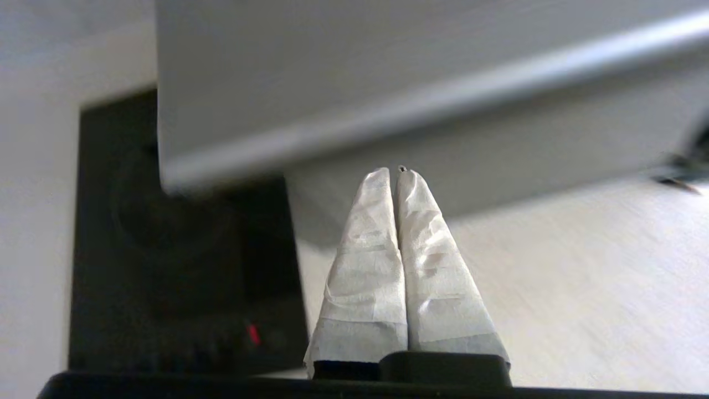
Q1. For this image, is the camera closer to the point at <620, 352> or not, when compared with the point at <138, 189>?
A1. yes

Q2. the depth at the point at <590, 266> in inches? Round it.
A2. 14

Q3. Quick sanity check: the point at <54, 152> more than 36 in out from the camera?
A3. no

